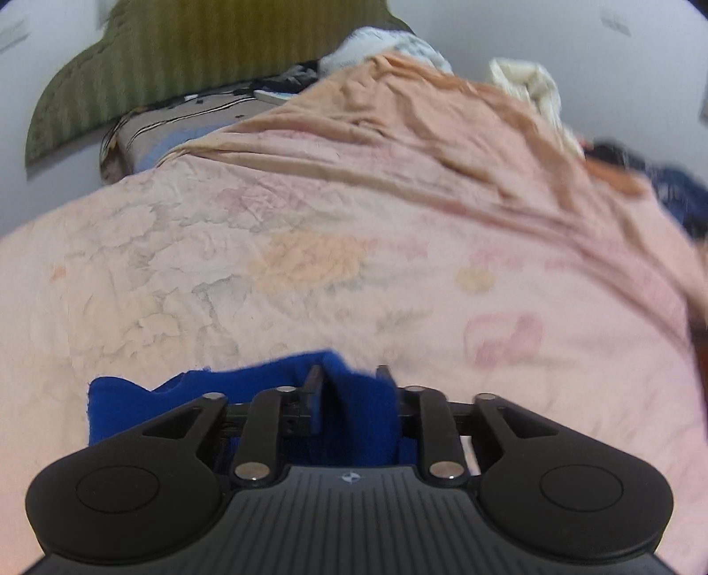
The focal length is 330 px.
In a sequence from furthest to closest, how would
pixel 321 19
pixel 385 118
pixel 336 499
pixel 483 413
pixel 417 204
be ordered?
pixel 321 19, pixel 385 118, pixel 417 204, pixel 483 413, pixel 336 499

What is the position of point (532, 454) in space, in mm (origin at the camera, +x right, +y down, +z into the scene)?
(42, 37, 61)

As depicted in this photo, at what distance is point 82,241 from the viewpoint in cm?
31.2

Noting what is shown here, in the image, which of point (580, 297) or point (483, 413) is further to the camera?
point (580, 297)

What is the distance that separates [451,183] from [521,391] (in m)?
0.259

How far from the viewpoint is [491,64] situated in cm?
52.3

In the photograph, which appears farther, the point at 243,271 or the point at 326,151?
the point at 326,151

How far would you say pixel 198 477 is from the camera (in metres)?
0.055

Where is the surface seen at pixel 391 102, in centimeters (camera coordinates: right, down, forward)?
(7.4, -33.1, 50.4)

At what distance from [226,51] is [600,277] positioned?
139.1 cm

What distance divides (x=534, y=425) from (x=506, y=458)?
0.86 inches

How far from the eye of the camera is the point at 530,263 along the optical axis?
296 mm

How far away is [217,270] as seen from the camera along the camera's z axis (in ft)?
0.927

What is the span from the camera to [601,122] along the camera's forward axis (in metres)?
1.139

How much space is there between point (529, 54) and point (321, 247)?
1851mm

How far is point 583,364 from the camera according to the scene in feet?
0.723

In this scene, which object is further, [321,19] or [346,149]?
[321,19]

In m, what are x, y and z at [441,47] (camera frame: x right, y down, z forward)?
(0.584, -1.552, 1.609)

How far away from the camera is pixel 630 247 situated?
0.308 meters

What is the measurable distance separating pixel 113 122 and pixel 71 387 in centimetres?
115.8

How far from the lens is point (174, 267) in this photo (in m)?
0.286

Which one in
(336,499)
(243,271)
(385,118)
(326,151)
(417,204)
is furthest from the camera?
(385,118)

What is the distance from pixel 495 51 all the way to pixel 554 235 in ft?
5.875
